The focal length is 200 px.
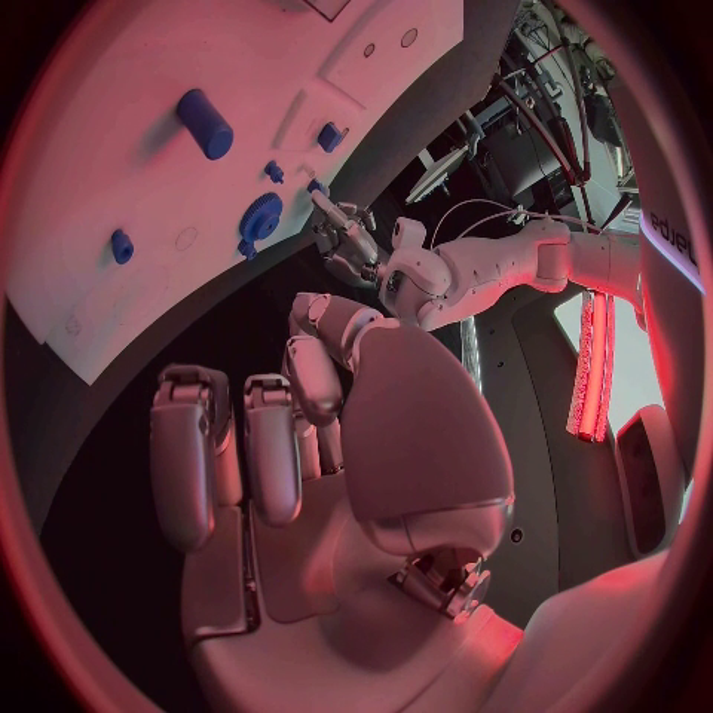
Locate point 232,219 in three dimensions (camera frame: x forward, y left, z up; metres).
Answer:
(0.178, 0.132, 0.122)

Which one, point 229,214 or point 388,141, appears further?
point 388,141

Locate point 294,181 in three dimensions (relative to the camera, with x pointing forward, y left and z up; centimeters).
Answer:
(22.0, 7.4, 18.4)

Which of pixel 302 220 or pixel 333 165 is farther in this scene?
pixel 302 220

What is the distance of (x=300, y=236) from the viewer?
0.416m

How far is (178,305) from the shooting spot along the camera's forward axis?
0.198 metres

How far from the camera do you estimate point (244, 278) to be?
331 millimetres

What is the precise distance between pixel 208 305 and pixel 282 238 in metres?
0.165

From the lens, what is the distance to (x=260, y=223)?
208mm

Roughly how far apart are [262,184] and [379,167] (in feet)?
1.218

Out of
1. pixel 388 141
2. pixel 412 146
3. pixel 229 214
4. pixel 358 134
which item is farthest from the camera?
pixel 412 146

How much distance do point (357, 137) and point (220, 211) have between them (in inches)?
8.32

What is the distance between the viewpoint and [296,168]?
0.198 meters

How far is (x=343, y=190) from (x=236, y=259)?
273 millimetres

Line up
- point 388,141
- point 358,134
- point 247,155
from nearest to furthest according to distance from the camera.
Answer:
point 247,155 → point 358,134 → point 388,141

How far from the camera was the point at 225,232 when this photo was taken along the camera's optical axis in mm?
185

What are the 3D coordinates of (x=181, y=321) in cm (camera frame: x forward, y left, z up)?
(23.1, 25.0, 4.1)

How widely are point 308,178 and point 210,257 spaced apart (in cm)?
15.8

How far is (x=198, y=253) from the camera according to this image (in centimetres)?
16.8

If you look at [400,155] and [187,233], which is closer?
[187,233]

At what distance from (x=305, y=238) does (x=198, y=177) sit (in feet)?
1.196

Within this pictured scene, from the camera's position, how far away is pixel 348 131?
7.54 inches

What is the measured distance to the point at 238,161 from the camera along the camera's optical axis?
12.4 centimetres
